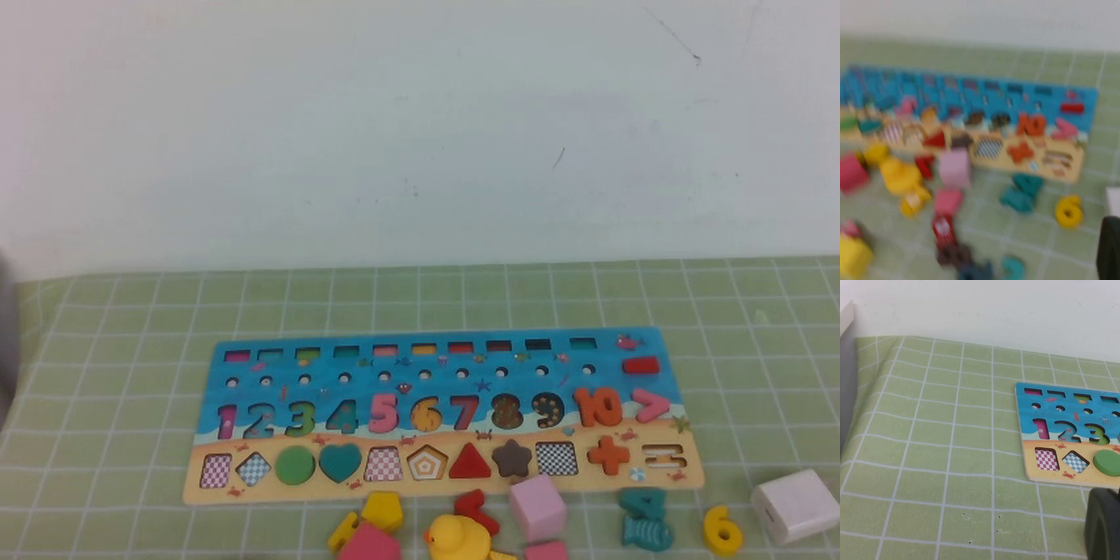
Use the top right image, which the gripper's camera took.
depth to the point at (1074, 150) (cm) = 47.0
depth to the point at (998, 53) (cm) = 64.9
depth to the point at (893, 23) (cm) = 71.0
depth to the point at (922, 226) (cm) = 42.7
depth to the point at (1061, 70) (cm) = 59.4
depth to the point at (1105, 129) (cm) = 49.6
